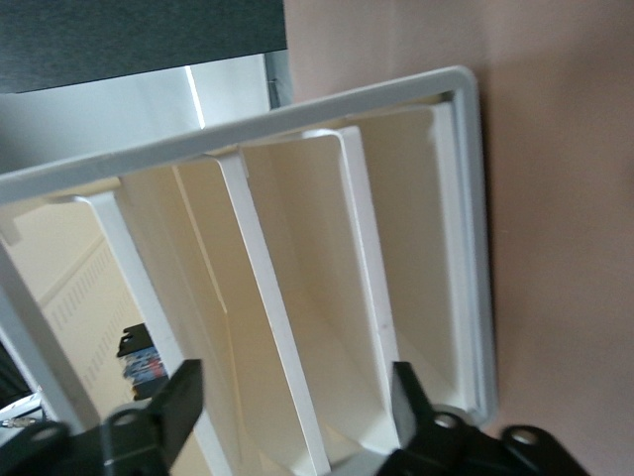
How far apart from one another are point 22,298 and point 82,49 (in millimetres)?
1209

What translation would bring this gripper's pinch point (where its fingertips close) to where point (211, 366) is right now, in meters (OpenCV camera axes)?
(-0.079, 0.040, 0.150)

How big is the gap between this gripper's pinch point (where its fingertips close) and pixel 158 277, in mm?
115

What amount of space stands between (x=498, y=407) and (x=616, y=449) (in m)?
0.10

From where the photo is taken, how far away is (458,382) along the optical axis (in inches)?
12.80

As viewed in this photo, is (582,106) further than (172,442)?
Yes

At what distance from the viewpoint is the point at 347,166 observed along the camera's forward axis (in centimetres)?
21.8

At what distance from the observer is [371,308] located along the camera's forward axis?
0.26m

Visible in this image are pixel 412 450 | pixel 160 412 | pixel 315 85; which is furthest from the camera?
pixel 315 85

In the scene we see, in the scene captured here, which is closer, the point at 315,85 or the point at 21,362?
the point at 21,362

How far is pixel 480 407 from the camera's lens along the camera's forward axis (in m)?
0.32

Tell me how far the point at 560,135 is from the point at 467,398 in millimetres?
224

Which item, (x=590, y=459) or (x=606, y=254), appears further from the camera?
(x=590, y=459)

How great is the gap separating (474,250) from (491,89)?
10.4 cm

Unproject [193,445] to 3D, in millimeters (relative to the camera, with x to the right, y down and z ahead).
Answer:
(-104, 168, 314)

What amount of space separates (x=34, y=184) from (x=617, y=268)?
0.928ft

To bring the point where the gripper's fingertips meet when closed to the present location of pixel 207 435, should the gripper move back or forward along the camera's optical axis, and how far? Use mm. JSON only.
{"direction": "forward", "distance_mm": 79}

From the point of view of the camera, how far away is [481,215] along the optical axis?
25.9 cm

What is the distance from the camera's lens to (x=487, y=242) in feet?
0.89

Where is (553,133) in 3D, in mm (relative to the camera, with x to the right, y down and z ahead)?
(121, -57, 198)

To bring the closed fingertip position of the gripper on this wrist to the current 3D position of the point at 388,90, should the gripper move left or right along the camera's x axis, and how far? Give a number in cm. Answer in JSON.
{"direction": "right", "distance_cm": 4.9}

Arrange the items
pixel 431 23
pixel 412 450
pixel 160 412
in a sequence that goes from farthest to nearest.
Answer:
pixel 431 23 → pixel 160 412 → pixel 412 450

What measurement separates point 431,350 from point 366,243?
0.18 m

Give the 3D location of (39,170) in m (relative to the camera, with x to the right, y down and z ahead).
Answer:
(-0.133, -0.034, 0.180)

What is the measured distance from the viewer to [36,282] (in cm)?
21.9

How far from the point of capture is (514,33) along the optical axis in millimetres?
204

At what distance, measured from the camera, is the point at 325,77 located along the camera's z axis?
0.49m
